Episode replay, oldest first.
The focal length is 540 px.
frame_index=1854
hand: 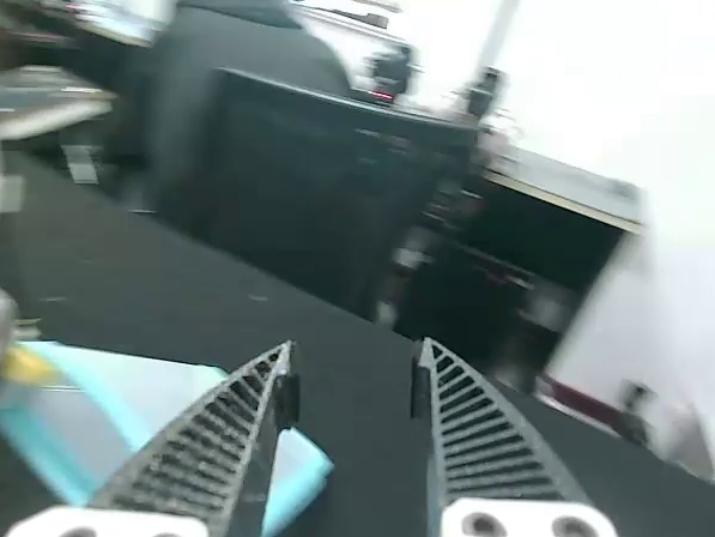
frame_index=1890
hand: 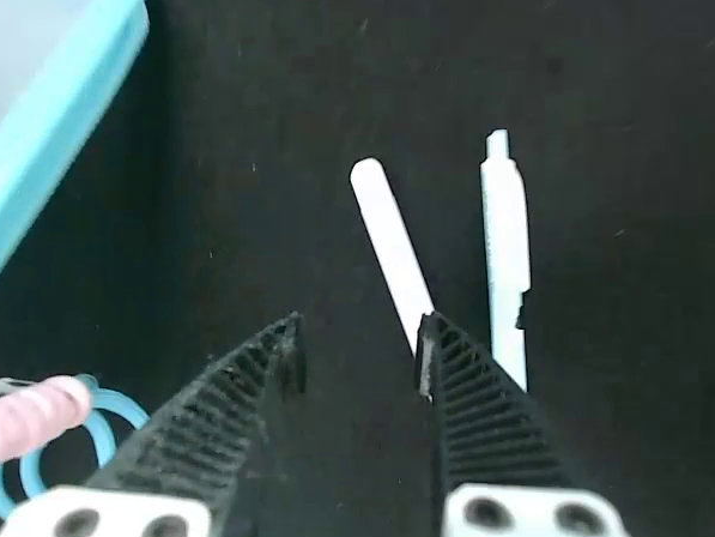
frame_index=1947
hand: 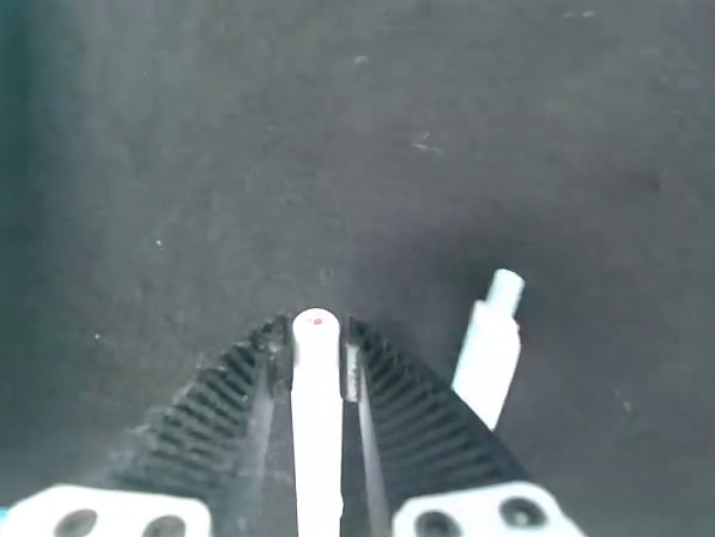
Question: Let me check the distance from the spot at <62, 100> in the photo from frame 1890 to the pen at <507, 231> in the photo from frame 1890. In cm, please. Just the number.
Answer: 15.4

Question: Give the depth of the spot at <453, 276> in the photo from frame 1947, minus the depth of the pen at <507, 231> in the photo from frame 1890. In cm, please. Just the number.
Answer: -5.7

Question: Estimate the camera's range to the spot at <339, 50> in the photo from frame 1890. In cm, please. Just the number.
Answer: 20.3

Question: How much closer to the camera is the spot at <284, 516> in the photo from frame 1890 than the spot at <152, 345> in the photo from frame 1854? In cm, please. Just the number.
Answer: 24.4

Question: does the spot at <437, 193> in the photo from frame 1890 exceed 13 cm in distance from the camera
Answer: Yes

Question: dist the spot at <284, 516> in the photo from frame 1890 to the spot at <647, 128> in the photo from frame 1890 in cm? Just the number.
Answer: 20.3

